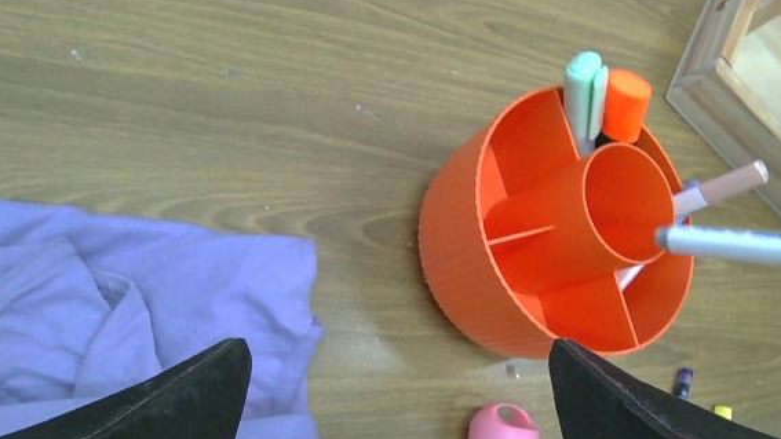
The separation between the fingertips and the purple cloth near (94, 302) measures 6.8 inches.
